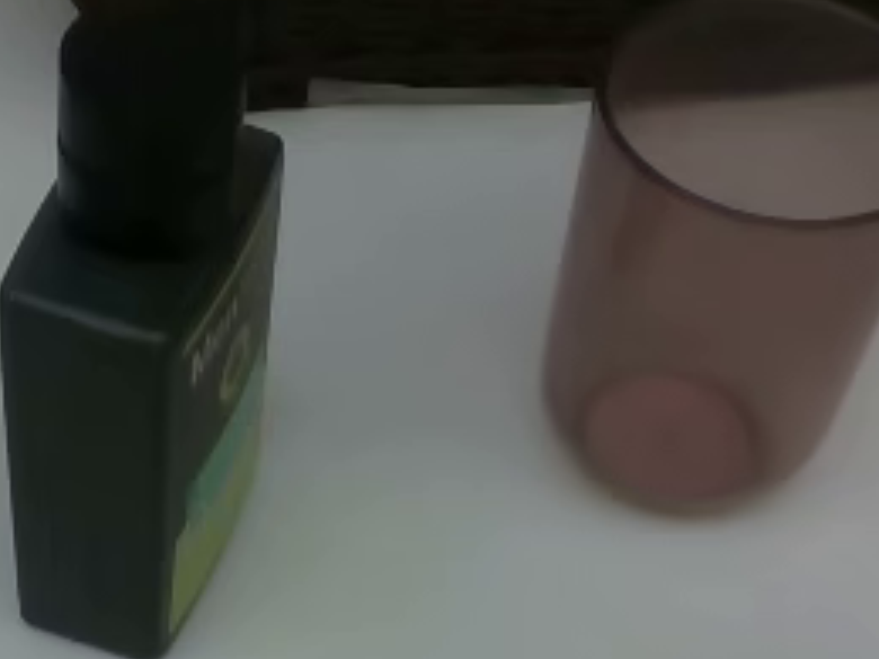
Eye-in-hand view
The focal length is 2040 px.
If the bottle @ 147,265 shifted slightly right in the frame, would the horizontal distance between the bottle @ 147,265 and the mauve cup shrink? yes
Suppose the bottle @ 147,265 is to be moved into the mauve cup's column of the photo. Is the needed shift toward the left? no
Taking image rows numbered from the top, is the row of the bottle @ 147,265 minus the row of the mauve cup positive or negative? positive
